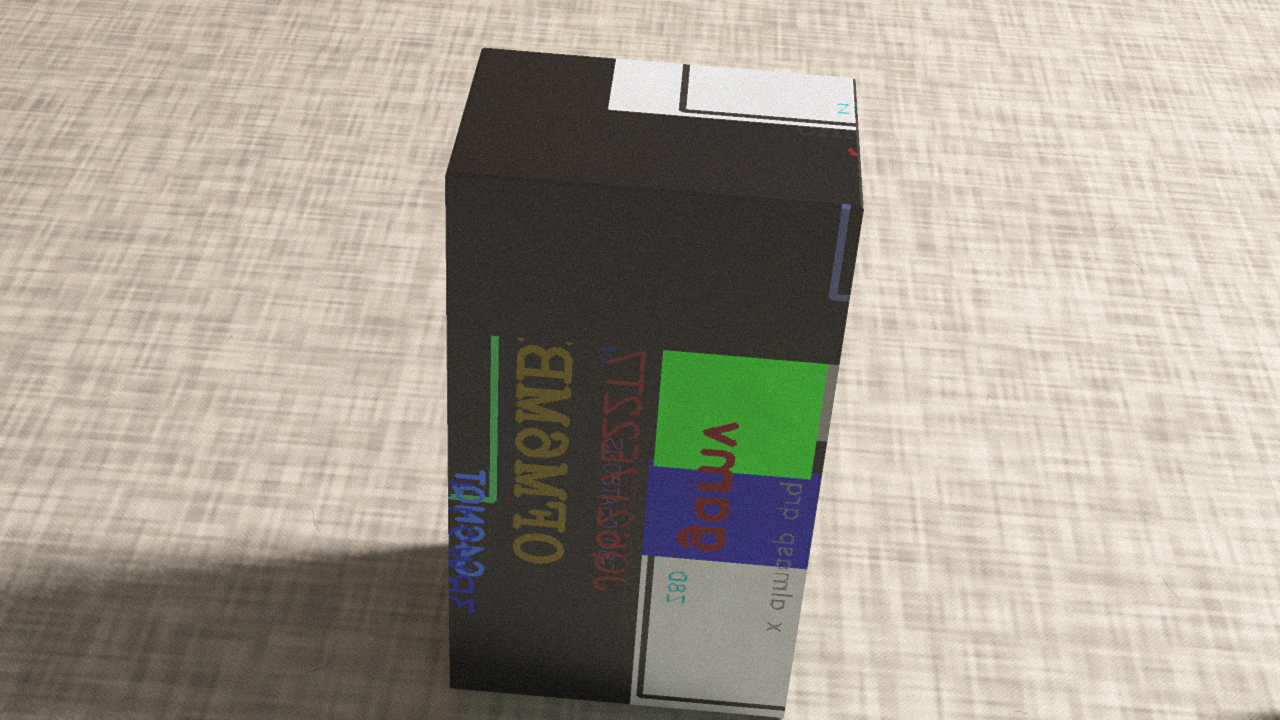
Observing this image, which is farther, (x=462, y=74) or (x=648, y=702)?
(x=462, y=74)

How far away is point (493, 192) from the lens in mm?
393

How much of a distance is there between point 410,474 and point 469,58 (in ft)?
0.889

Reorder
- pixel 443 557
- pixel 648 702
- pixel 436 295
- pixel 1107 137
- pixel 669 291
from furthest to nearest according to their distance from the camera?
pixel 1107 137 → pixel 436 295 → pixel 443 557 → pixel 648 702 → pixel 669 291

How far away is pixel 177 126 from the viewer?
0.716 m

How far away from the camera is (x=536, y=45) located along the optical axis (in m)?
0.787

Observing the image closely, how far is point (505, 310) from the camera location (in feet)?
1.351

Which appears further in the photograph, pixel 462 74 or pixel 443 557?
pixel 462 74

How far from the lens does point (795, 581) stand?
1.500 ft

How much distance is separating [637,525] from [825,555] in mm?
109

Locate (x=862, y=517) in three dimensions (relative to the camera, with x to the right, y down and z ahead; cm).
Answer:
(6.8, 4.8, 55.5)

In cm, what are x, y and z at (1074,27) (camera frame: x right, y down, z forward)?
(20.0, -15.3, 83.1)

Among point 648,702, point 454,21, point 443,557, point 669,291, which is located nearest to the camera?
point 669,291

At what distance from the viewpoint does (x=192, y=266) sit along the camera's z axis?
2.101ft

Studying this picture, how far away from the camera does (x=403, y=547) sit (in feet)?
1.749

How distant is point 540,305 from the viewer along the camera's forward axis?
41.0 cm

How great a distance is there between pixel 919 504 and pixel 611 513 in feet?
0.487

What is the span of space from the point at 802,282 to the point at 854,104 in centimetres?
5.1

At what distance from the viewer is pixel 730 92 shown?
0.426m

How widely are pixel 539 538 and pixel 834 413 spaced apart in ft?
0.556

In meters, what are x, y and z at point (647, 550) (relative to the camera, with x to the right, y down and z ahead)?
(0.002, 0.048, 0.454)
